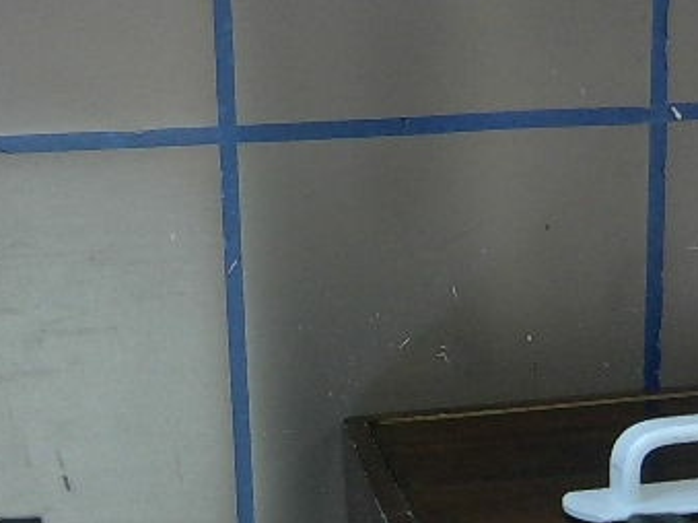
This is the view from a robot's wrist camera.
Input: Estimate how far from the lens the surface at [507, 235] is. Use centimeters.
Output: 55.2 centimeters
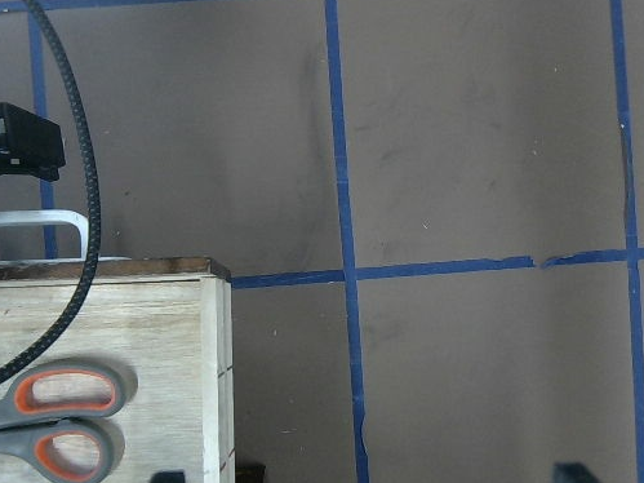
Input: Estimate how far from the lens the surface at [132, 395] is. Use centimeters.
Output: 38.0 centimeters
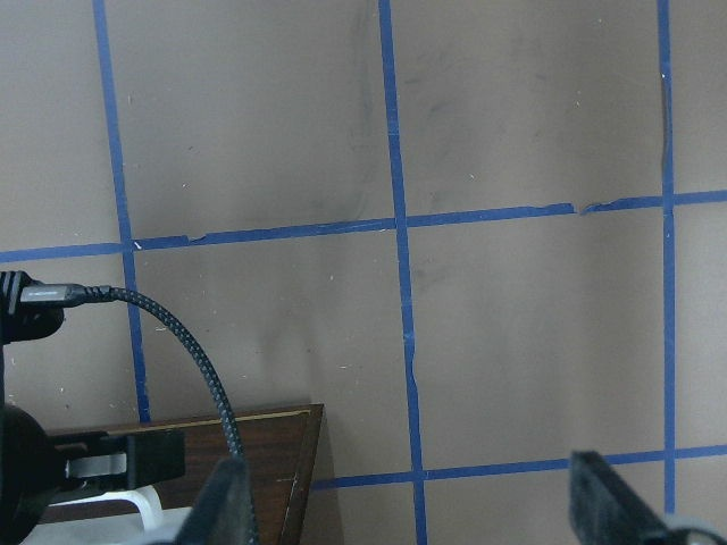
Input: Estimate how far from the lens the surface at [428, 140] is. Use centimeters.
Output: 46.0 centimeters
